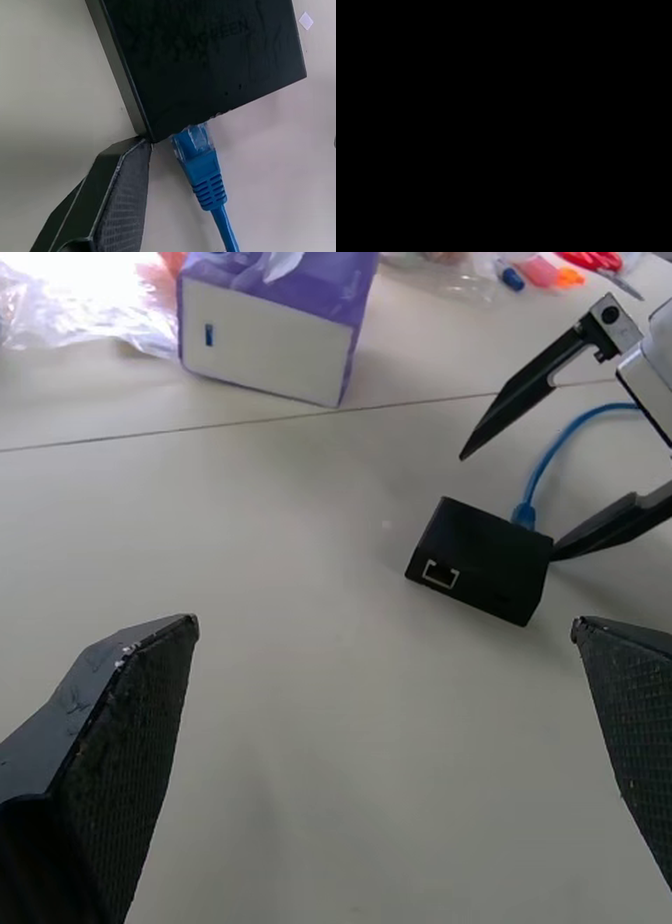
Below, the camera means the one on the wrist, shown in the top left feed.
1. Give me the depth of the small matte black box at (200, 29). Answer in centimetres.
9.3 cm.
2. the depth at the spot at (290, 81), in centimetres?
10.6 cm.
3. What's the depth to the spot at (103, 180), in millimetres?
70 mm.
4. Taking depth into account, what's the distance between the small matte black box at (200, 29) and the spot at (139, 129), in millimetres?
34 mm.
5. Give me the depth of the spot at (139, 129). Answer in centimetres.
9.8 cm.
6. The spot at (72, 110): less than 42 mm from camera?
No.
